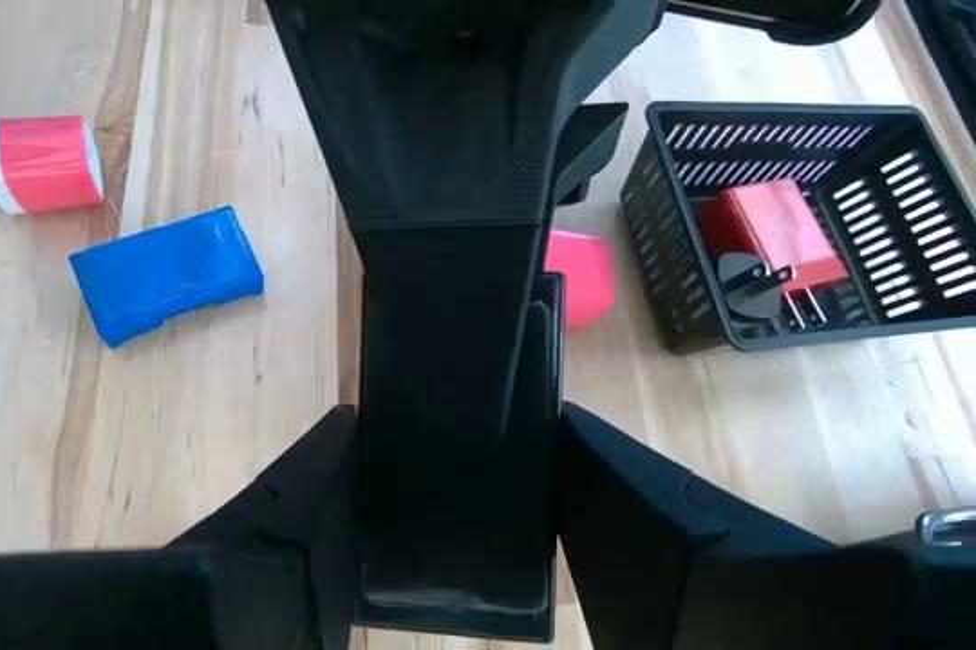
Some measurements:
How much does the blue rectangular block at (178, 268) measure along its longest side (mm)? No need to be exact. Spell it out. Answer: Sixty-one millimetres
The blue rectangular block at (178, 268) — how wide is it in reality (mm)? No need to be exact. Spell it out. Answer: Thirty-three millimetres
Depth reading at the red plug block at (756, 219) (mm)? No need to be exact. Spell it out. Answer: Two hundred sixty-nine millimetres
